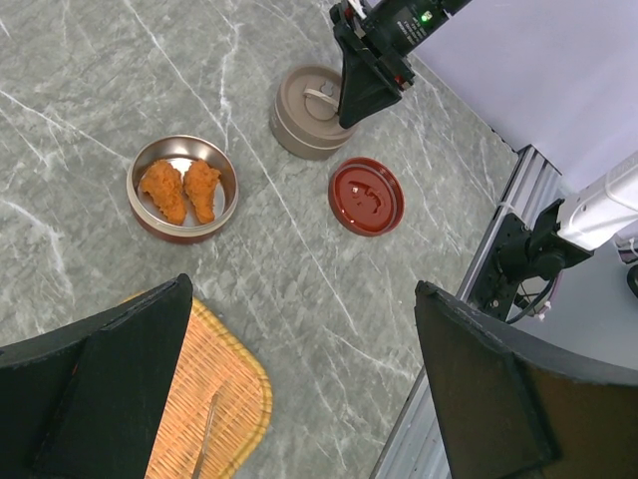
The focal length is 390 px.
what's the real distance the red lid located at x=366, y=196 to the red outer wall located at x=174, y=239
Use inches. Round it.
about 11 inches
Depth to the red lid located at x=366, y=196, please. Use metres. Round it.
about 0.57 metres
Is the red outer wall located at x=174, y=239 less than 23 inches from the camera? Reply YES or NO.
YES
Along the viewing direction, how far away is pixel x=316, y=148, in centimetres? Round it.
about 52 centimetres
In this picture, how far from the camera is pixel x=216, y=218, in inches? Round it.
about 18 inches
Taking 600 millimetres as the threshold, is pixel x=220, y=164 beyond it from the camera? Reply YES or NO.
NO
